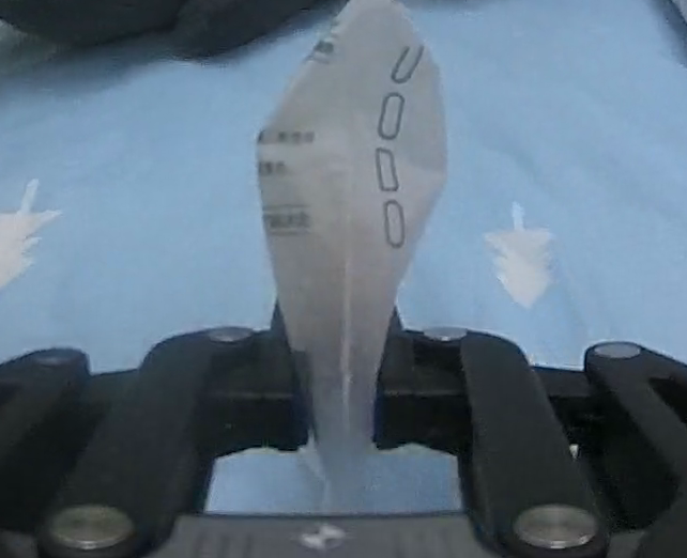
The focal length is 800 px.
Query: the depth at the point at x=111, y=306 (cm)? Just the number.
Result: 23.8
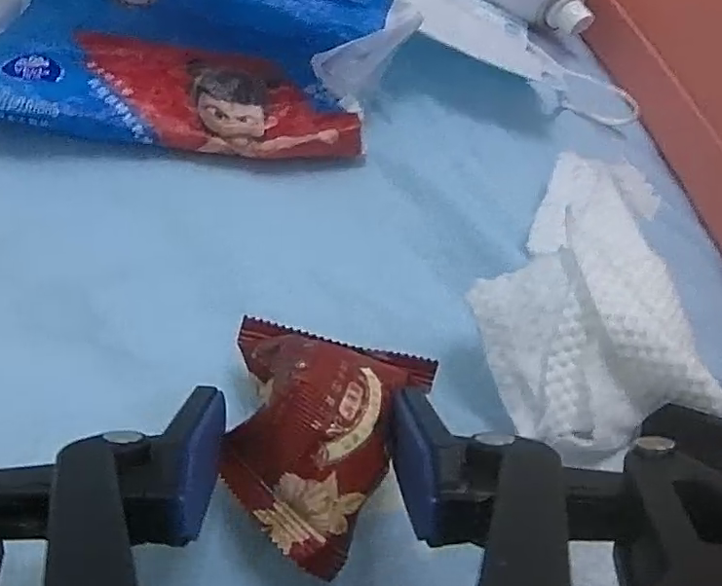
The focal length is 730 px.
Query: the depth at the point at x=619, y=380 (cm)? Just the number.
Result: 19.0
